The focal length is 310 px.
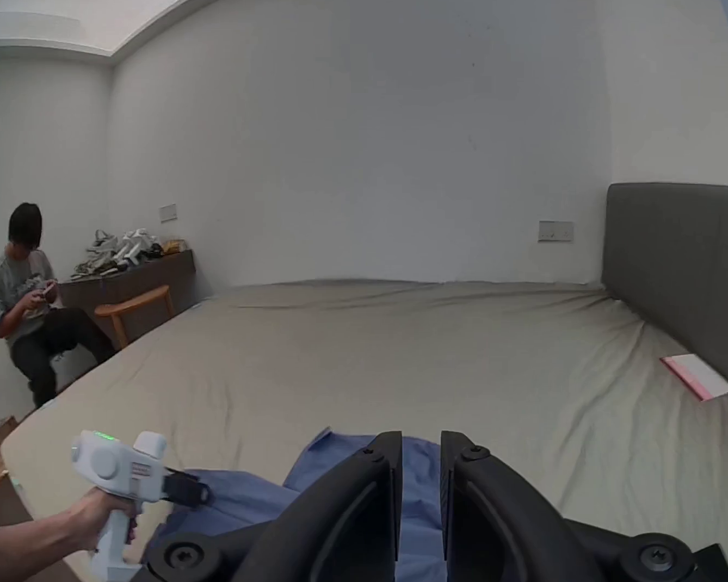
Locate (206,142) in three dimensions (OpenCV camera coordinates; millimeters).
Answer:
(-929, -838, 1527)

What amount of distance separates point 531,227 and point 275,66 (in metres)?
1.511

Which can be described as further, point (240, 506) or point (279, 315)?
point (279, 315)

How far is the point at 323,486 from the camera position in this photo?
0.073 metres

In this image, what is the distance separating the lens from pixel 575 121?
1.017m

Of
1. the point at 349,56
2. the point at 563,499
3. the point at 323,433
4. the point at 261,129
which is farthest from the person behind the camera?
the point at 261,129

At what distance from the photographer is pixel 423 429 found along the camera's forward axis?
21.42 inches

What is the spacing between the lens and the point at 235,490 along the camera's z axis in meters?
0.417

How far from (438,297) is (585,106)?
1.134m

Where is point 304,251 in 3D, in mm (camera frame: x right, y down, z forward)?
(-301, -196, 1536)

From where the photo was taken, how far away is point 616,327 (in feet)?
2.822

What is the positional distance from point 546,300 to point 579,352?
1.632ft

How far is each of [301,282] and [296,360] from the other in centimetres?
77.9

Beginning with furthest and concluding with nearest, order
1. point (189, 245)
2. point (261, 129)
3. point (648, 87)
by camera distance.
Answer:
1. point (189, 245)
2. point (261, 129)
3. point (648, 87)

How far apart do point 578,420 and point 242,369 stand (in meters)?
0.845

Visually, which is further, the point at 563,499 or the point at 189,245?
the point at 189,245

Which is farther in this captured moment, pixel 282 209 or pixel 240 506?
pixel 282 209

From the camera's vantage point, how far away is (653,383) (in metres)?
0.525

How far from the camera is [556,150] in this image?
1084mm

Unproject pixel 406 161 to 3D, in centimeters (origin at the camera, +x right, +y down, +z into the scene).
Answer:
(17.0, -57.5, 128.7)

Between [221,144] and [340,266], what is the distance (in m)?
0.977

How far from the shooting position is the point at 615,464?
35.1 centimetres

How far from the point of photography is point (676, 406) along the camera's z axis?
420mm
